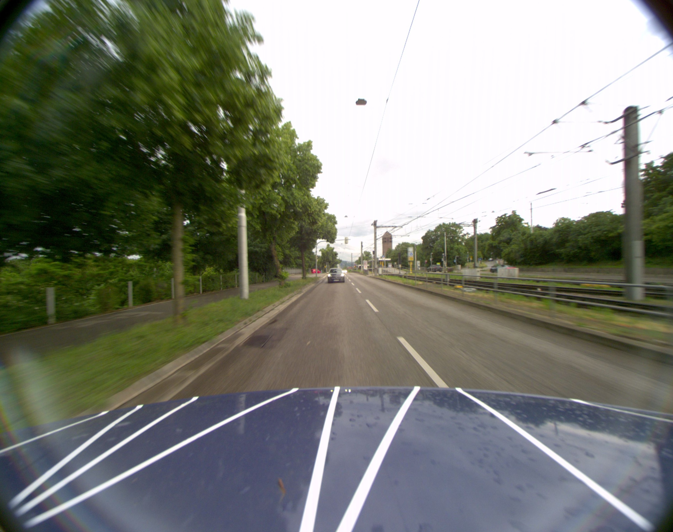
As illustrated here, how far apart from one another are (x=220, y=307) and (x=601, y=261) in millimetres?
39877

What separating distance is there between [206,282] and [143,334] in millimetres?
10428

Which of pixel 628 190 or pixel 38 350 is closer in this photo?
pixel 38 350

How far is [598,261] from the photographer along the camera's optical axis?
28085 millimetres

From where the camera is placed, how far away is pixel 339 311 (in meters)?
8.88

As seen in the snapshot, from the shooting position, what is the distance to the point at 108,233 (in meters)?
8.96

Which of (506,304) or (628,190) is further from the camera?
(628,190)

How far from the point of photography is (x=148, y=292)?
11.4 metres

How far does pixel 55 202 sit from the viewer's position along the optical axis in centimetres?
613

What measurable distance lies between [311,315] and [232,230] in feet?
23.0

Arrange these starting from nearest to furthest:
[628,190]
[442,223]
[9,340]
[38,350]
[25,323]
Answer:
[38,350]
[9,340]
[25,323]
[628,190]
[442,223]

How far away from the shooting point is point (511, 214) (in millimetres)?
49760

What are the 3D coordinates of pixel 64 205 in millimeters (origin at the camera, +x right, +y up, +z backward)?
(-7394, 1698, -6392)

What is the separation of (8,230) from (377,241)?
31908 millimetres

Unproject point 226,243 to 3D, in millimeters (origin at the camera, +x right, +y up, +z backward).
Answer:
(-7926, 1811, -16757)

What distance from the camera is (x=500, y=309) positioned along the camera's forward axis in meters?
7.70

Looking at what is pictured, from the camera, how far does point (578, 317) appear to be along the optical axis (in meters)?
6.51

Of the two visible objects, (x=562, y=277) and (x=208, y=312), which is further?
(x=562, y=277)

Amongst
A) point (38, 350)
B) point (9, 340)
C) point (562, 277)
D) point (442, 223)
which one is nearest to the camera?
point (38, 350)

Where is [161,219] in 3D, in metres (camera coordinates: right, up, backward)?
(-10.48, 2.93, -14.08)

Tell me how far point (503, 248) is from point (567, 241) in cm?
1873

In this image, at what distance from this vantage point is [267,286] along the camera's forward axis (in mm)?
20452

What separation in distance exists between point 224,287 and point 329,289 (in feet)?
25.9
